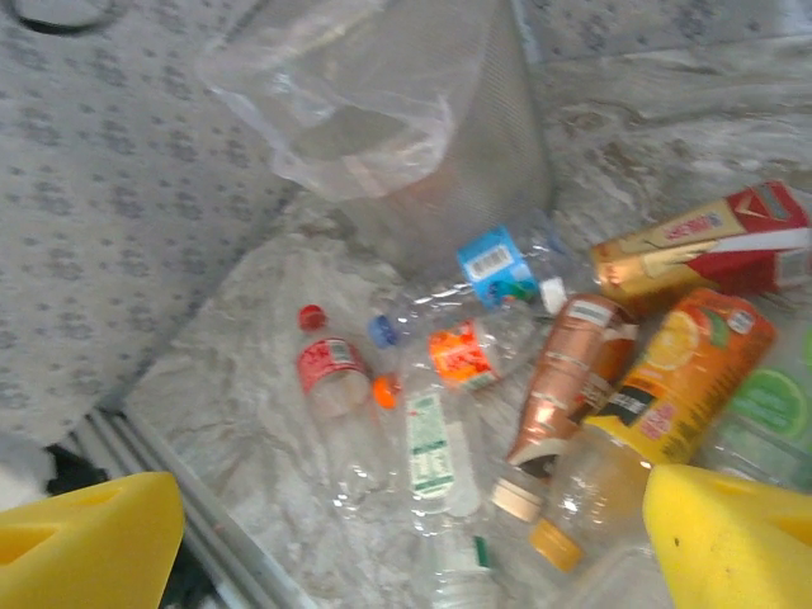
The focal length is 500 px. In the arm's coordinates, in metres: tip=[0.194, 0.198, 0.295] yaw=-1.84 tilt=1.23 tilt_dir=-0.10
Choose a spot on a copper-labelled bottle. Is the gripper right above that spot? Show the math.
Copper-labelled bottle: at (565, 382)
Going straight down, the gripper lands: below the picture
Offset right in the picture ≈ 0.009 m
Offset up in the picture ≈ 0.156 m
Picture right, in the arm's axes = (cos(yaw), sin(yaw)) = (cos(-1.84), sin(-1.84)) = (-0.266, -0.964)
Picture up, in the arm's axes = (-sin(yaw), cos(yaw)) = (0.964, -0.266)
Move = offset right * picture right + offset up * picture up = 0.009 * (-0.266, -0.964) + 0.156 * (0.964, -0.266) = (0.148, -0.050) m
Target = tip + move = (0.194, 0.198) + (0.148, -0.050) = (0.342, 0.148) m
Length of the move = sqrt(0.148^2 + (-0.050)^2) = 0.156 m
Lined up (within 0.02 m)? 0.156 >= 0.02, so no
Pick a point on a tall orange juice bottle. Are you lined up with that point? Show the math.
Tall orange juice bottle: at (673, 382)
Going straight down, the gripper lands: below the picture
Offset right in the picture ≈ 0.072 m
Offset up in the picture ≈ 0.133 m
Picture right, in the arm's axes = (cos(yaw), sin(yaw)) = (cos(-1.84), sin(-1.84)) = (-0.266, -0.964)
Picture up, in the arm's axes = (-sin(yaw), cos(yaw)) = (0.964, -0.266)
Move = offset right * picture right + offset up * picture up = 0.072 * (-0.266, -0.964) + 0.133 * (0.964, -0.266) = (0.109, -0.105) m
Target = tip + move = (0.194, 0.198) + (0.109, -0.105) = (0.303, 0.093) m
Length of the move = sqrt(0.109^2 + (-0.105)^2) = 0.151 m
Lined up (within 0.02 m)? 0.151 >= 0.02, so no
